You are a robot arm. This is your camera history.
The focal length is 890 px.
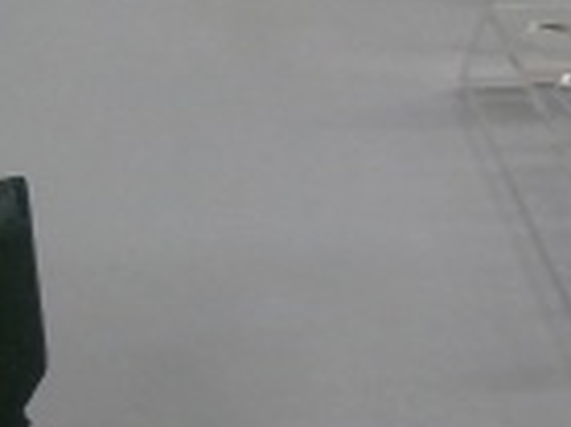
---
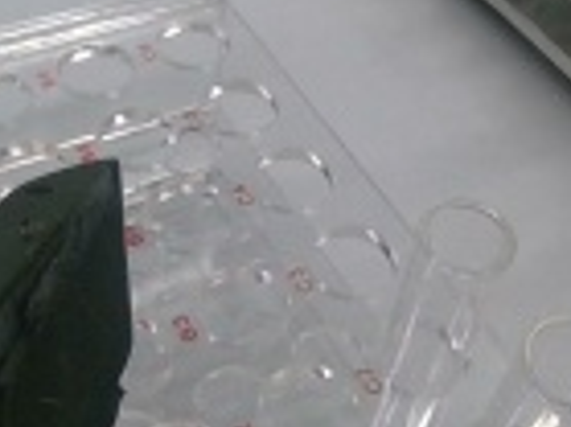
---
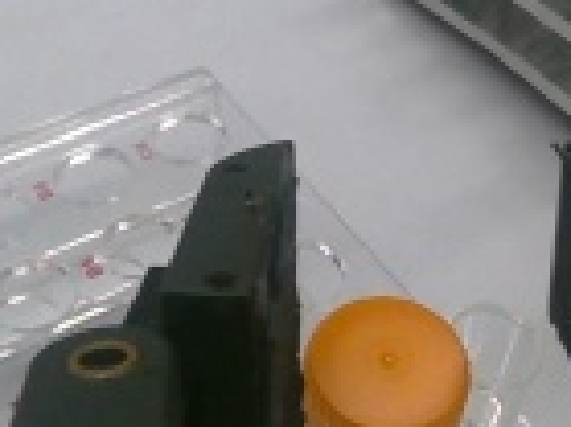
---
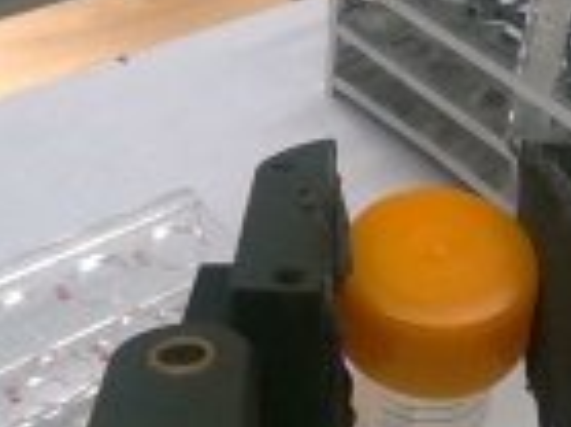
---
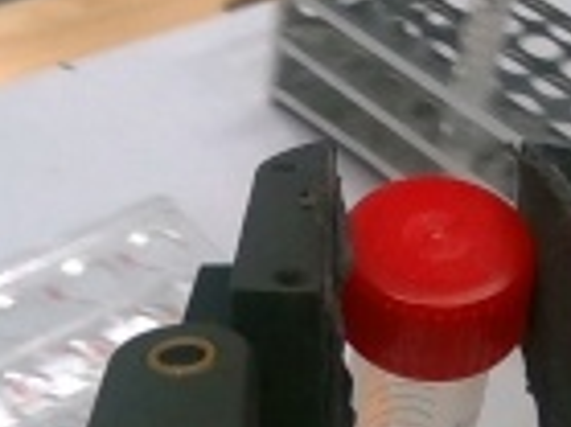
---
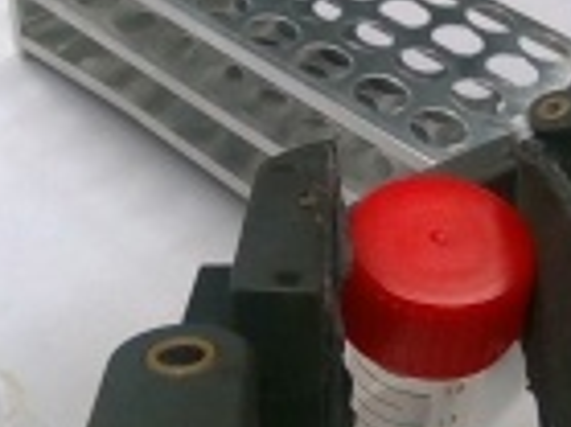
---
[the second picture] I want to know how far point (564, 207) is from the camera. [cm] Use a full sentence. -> In camera coordinates, point (564, 207) has a depth of 28.5 cm.
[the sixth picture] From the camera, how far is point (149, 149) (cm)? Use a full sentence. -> The picture puts point (149, 149) at a depth of 36.7 cm.
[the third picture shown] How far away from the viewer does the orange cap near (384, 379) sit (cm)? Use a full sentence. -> Relative to the camera, the orange cap near (384, 379) sits at a depth of 10.6 cm.
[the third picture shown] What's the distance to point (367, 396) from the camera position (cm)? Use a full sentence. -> The range from the camera to point (367, 396) is 10.5 cm.
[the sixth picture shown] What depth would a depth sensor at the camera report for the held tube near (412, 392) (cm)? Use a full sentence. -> Along the camera's viewing axis, the held tube near (412, 392) is 10.2 cm out.
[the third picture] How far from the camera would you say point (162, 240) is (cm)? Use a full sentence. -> The camera is separated from point (162, 240) by 18.9 cm.
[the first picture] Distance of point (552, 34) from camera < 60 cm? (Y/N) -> Y
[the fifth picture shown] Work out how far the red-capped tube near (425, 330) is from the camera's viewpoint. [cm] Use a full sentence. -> The red-capped tube near (425, 330) sits 9.3 cm from the camera.
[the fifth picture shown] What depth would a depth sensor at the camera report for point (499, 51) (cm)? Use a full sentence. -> Looking through the camera, point (499, 51) is about 35.7 cm away.
